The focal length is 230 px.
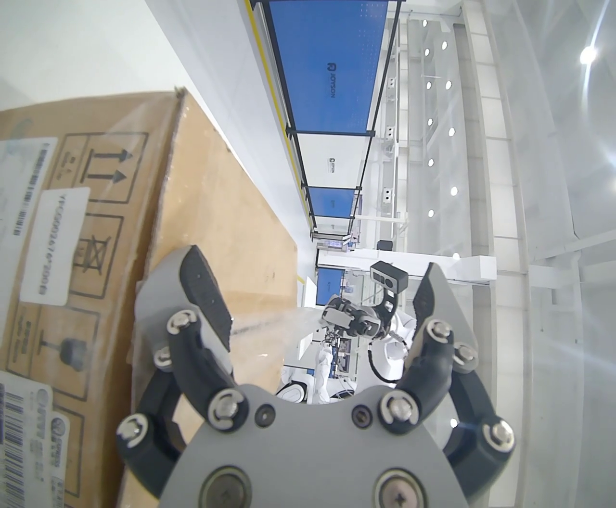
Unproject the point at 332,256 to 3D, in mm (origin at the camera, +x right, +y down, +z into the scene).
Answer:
(502, 71, 6340)

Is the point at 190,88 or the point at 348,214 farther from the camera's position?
the point at 348,214

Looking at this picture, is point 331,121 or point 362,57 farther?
point 331,121

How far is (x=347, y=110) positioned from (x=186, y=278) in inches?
117.16

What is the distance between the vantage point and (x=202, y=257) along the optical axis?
0.100 metres

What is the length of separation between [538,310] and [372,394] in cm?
560.0

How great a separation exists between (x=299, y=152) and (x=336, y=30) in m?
1.599

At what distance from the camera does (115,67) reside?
0.209m

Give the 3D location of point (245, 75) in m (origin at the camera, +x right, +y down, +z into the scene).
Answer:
(-0.535, -1.385, 1.721)

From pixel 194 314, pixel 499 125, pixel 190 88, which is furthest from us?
pixel 499 125

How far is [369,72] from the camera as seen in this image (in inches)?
82.93

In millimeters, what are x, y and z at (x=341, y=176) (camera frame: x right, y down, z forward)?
(445, -1262, 3752)

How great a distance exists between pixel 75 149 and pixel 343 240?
236.69 inches

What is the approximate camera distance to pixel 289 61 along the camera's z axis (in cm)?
209.8

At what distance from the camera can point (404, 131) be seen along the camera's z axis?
6.164m

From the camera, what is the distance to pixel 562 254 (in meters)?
3.454

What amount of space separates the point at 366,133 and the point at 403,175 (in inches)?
149.03

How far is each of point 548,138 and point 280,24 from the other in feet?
15.198

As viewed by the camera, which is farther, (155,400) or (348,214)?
(348,214)

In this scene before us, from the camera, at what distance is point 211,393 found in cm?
6.3

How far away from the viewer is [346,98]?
240.5cm

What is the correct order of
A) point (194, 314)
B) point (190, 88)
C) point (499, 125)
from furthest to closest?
point (499, 125), point (190, 88), point (194, 314)

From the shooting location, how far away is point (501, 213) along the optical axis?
4282 millimetres
